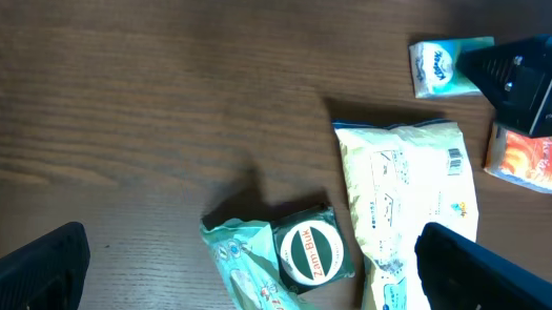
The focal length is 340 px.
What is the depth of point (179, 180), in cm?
31.2
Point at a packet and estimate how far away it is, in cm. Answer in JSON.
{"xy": [407, 167], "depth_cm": 27.5}
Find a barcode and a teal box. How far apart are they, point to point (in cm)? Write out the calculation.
Barcode: pixel (453, 152), depth ≈ 29.4 cm
Teal box: pixel (440, 81), depth ≈ 31.7 cm
Gap in the image plane ≈ 6.5 cm
Depth gap = 31.7 - 29.4 = 2.3 cm
Distance = √(gap in the image plane² + depth gap²) = √(6.5² + 2.3²) = 6.9 cm
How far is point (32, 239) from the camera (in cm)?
29.5
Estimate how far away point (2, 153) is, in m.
0.30
